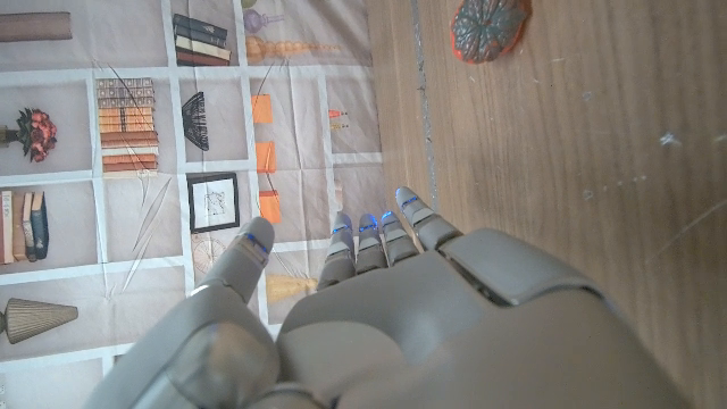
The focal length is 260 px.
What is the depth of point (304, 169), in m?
0.54
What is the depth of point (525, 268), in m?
0.07
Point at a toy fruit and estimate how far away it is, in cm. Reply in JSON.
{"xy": [490, 26], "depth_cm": 15.2}
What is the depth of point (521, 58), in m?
0.16
